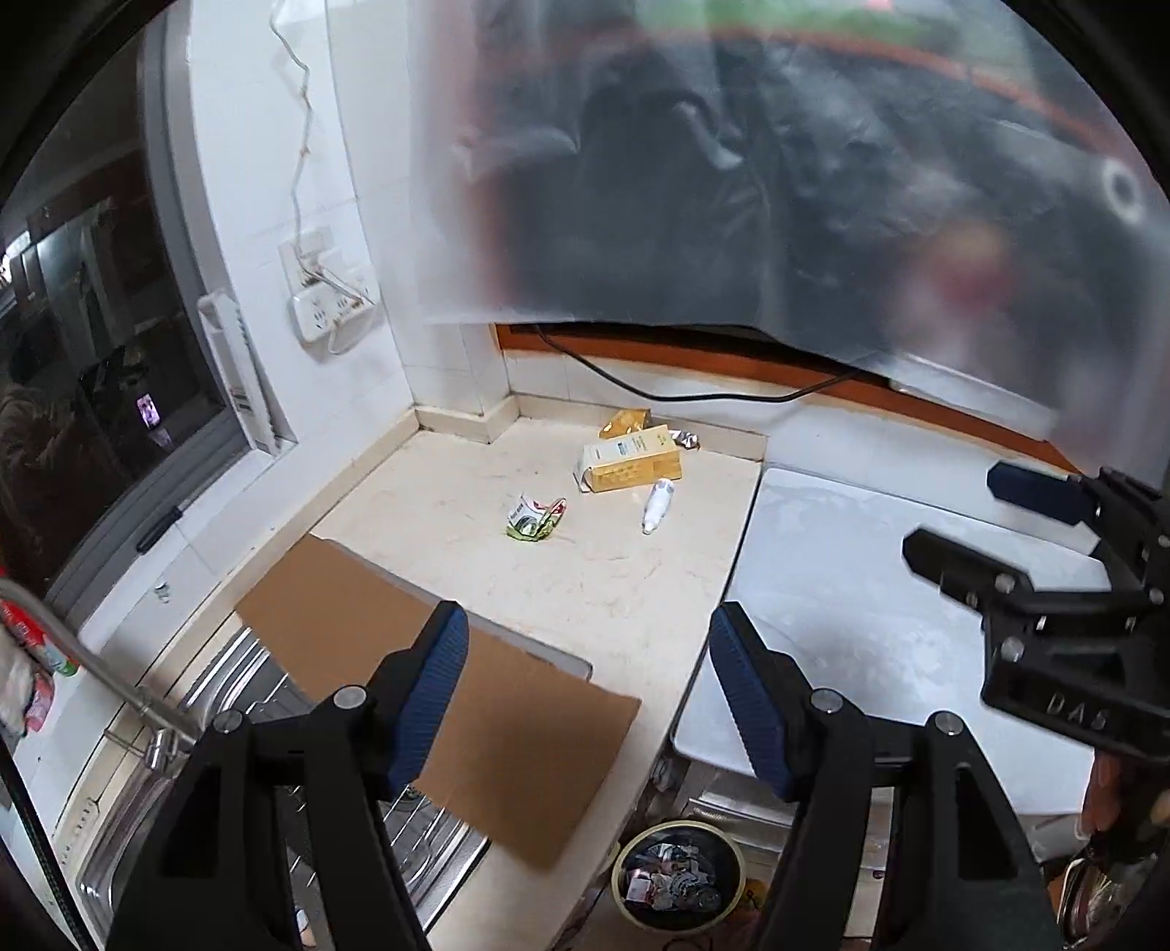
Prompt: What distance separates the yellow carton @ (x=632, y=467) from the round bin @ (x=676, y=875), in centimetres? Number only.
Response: 81.2

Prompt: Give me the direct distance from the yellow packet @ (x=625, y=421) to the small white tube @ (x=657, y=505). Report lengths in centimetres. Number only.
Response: 14.4

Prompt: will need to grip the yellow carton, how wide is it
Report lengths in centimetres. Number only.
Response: 6.9

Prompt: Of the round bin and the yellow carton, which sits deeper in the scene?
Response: round bin

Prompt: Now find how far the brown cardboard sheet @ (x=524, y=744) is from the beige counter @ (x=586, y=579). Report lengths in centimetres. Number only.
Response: 18.7

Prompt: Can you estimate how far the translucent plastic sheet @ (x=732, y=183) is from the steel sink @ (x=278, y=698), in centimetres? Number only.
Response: 72.0

